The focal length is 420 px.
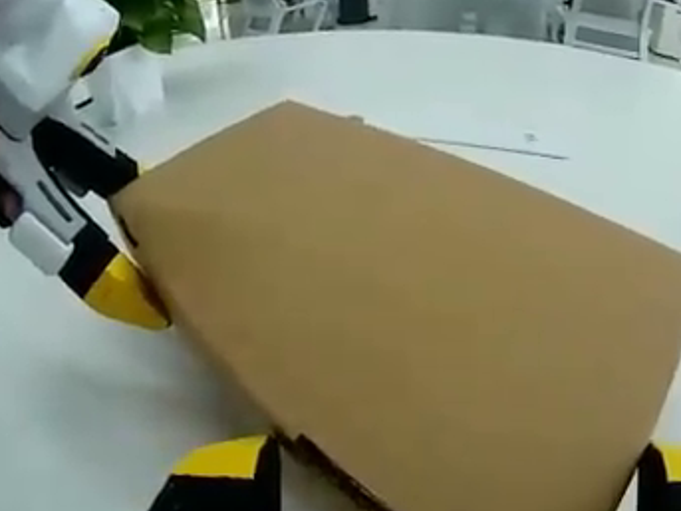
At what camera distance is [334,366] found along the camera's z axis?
0.127 meters

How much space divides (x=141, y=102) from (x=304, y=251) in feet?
2.244

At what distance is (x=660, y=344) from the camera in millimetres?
104

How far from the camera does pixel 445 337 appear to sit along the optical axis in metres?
0.126

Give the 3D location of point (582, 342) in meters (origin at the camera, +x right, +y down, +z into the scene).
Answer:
(0.074, 0.028, 0.113)

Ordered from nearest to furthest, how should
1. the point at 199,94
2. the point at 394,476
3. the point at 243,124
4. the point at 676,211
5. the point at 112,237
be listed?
the point at 394,476, the point at 243,124, the point at 676,211, the point at 112,237, the point at 199,94

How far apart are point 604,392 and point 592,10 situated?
2437mm

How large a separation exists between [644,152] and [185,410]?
522mm

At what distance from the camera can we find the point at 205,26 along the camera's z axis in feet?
2.165

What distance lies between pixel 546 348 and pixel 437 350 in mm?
34

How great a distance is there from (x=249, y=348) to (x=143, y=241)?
101mm

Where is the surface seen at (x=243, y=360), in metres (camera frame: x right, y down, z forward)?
(-0.034, 0.034, 0.135)

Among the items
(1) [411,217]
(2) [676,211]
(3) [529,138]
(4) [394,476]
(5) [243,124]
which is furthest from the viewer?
(3) [529,138]

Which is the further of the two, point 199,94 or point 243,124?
point 199,94

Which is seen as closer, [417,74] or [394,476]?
[394,476]

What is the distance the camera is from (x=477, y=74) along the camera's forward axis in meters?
0.617

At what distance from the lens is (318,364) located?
128mm

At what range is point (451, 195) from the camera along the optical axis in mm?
177

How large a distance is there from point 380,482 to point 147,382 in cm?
20.5

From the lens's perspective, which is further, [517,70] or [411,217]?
[517,70]

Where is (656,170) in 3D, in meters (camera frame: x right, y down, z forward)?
(0.338, -0.098, 0.356)

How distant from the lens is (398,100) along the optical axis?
1.785 ft

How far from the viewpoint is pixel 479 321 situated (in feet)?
0.419
